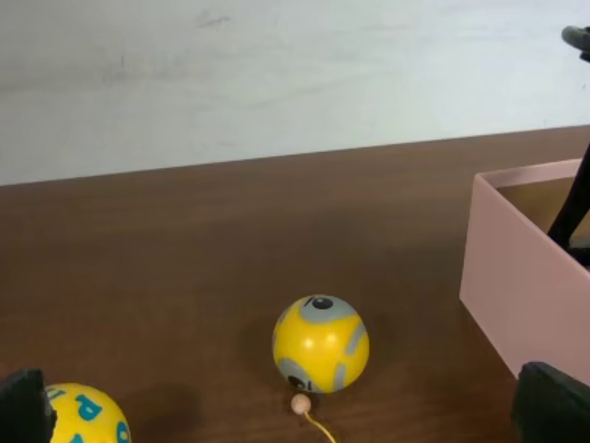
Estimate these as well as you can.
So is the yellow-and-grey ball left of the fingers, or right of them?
Right for the yellow-and-grey ball.
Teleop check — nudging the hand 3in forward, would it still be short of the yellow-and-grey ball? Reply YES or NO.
YES
